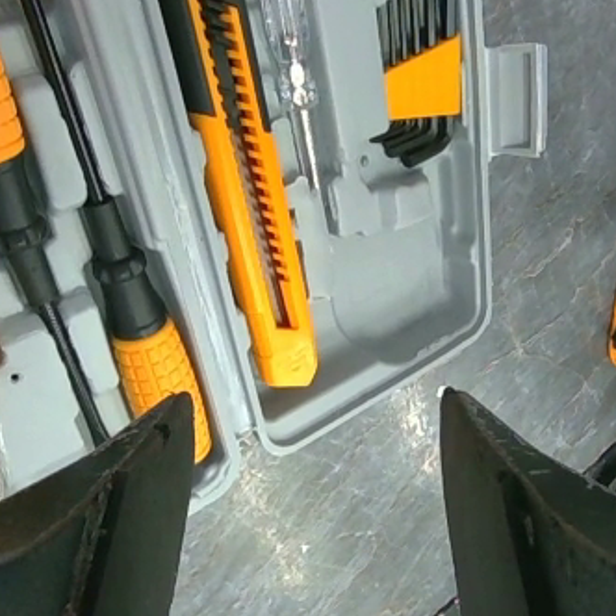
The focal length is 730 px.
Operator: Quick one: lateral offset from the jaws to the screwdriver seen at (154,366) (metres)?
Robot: 0.050 m to the left
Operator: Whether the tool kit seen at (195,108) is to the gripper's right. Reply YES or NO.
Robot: NO
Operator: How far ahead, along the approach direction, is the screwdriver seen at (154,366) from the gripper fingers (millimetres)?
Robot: 50 mm
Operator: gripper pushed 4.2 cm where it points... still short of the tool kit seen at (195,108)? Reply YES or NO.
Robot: YES
